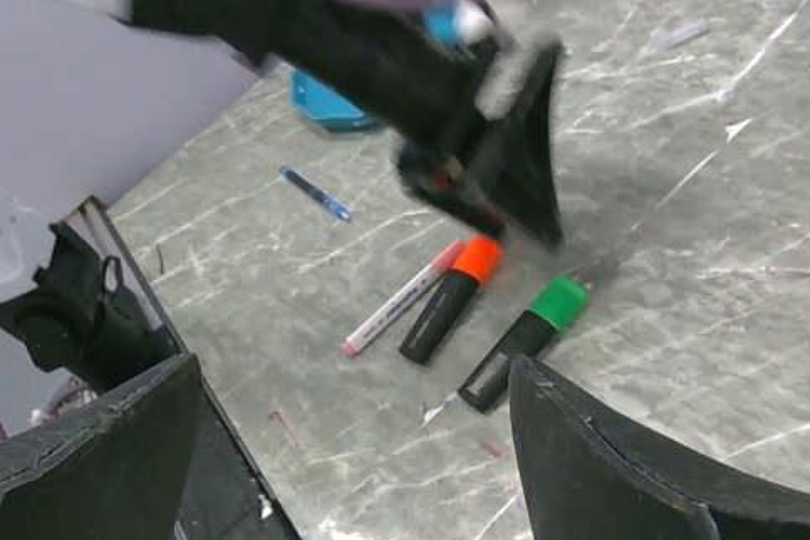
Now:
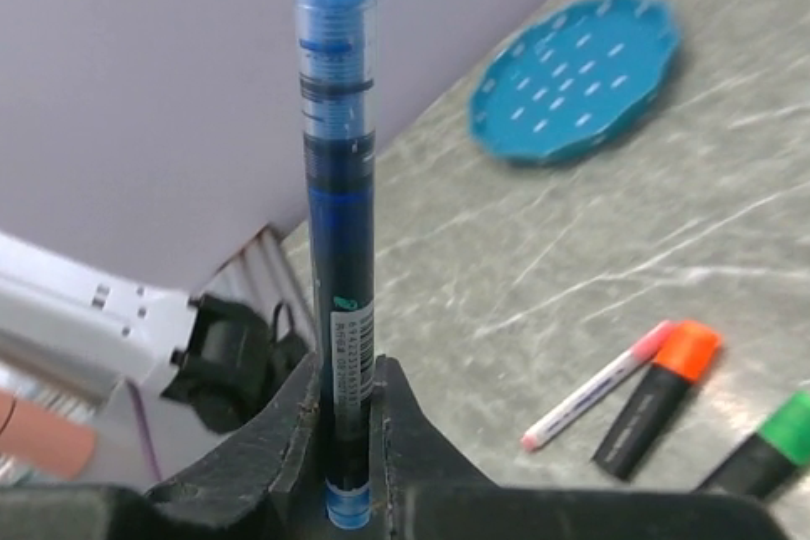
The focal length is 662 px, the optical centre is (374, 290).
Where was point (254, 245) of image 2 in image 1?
[76, 215]
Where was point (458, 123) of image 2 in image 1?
[281, 98]
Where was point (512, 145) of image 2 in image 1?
[330, 111]
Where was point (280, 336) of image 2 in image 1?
[109, 286]
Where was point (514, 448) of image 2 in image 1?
[336, 357]
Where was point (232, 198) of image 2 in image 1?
[53, 165]
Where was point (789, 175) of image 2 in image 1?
hidden
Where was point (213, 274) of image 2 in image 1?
hidden
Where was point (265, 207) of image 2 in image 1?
[92, 179]
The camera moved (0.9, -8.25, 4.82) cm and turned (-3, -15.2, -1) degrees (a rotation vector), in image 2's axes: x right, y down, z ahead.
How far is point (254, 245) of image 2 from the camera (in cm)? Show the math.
Same point in image 1: (76, 215)
Lens distortion: small
Corrected for the turn = (76, 215) rotated by (3, 15.2, 1) degrees = (269, 183)
Parallax in y = 183 - 245 = -62 px
Pixels from centre = 183 - 290 = -107 px
Depth = (focal length × move down - pixels from centre × move ahead) / parallax = (662 × (-8.25) - (-107) × 4.82) / (-62) = (-5461.5 - (-515.74)) / (-62) = -4945.76 / (-62) = 79.8 cm
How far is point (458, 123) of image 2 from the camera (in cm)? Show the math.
Same point in image 1: (281, 98)
Lens distortion: small
Corrected for the turn = (281, 98) rotated by (3, 15.2, 1) degrees = (461, 60)
Parallax in y = 60 - 123 = -63 px
Pixels from centre = 60 - 290 = -230 px
Depth = (focal length × move down - pixels from centre × move ahead) / parallax = (662 × (-8.25) - (-230) × 4.82) / (-63) = (-5461.5 - (-1108.6)) / (-63) = -4352.9 / (-63) = 69.1 cm
